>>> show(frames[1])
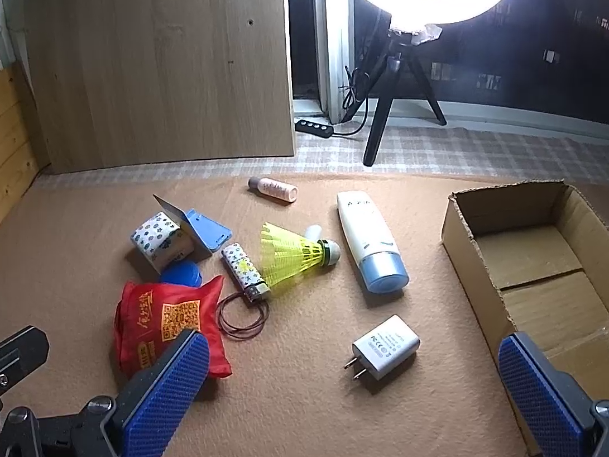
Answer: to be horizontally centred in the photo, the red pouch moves right.
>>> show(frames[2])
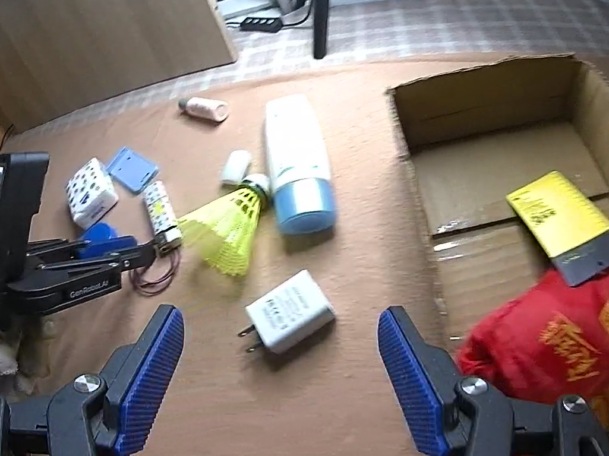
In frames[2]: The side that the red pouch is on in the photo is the right.
